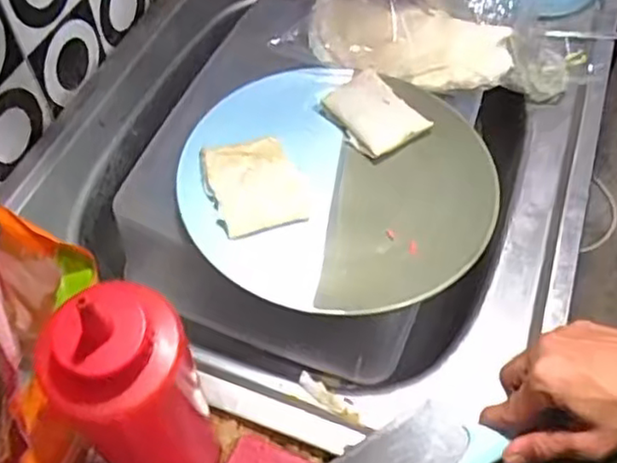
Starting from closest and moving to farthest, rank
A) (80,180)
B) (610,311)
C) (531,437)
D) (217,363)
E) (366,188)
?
1. (531,437)
2. (217,363)
3. (366,188)
4. (80,180)
5. (610,311)

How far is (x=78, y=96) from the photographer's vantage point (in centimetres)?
65.5

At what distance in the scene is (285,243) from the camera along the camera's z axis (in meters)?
0.53

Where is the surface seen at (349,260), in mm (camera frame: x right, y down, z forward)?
(33, 23, 529)

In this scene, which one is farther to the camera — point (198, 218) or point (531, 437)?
point (198, 218)

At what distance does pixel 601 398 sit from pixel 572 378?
0.063ft

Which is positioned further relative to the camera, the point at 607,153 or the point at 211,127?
the point at 607,153

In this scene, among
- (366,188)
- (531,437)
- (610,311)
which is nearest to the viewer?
(531,437)

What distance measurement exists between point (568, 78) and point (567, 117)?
0.04m

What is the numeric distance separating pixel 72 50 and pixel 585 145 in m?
0.51

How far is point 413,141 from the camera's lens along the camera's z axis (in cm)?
59.6

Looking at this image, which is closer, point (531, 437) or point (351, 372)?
point (531, 437)

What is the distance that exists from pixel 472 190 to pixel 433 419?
201mm

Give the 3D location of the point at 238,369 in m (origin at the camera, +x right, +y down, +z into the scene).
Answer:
(-0.054, 0.106, 0.515)

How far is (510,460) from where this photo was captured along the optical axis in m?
0.45

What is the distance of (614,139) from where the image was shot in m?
1.69

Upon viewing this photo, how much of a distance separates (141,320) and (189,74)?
1.449ft

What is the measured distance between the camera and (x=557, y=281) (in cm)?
55.5

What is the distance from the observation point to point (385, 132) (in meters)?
0.59

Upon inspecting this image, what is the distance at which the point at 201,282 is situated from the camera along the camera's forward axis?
1.904 feet

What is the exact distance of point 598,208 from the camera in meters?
1.57

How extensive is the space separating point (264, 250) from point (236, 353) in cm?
15.6

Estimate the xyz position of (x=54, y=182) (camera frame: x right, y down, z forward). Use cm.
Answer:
(-23.7, -4.5, 61.6)
